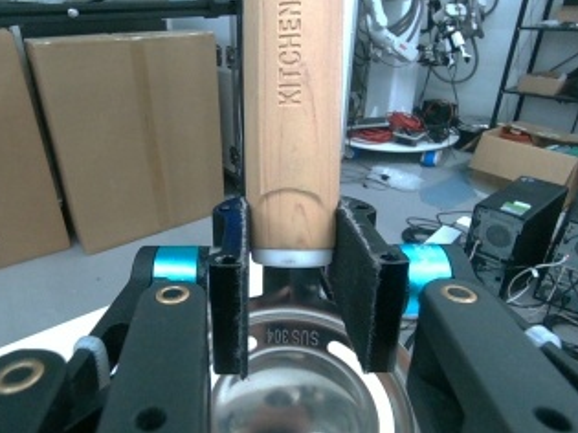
| camera range to the surface at (x=413, y=33) (metres) | 2.48 |
| the surface at (x=87, y=156) depth from viewpoint (metres) | 1.57 |
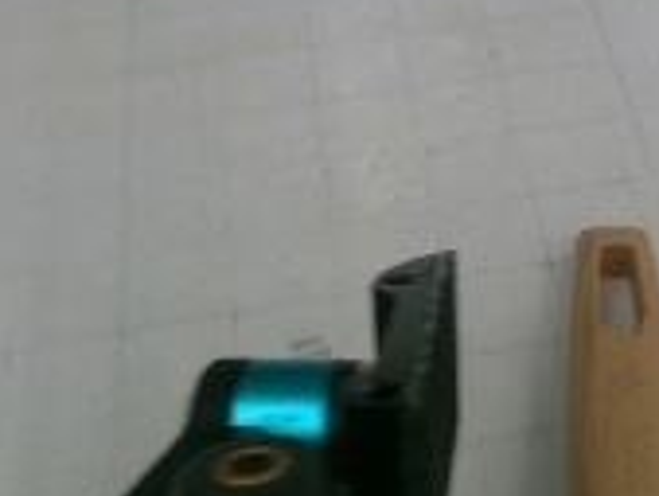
| camera range to the surface at (x=37, y=33) (metres) | 0.25 |
| the surface at (x=161, y=251) depth from viewpoint (metres) | 0.20 |
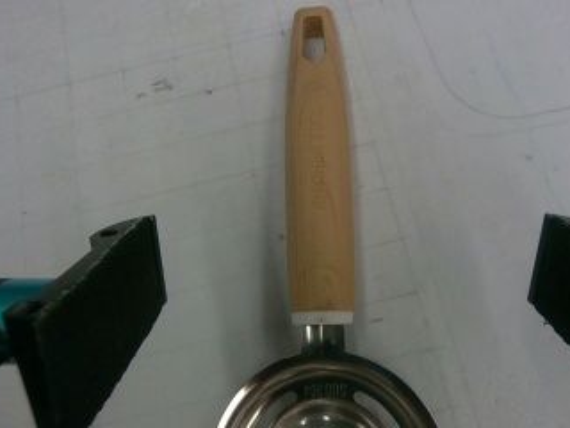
| camera range to the surface at (x=218, y=284) (metres) | 0.14 |
| the surface at (x=407, y=24) depth from viewpoint (metres) | 0.16 |
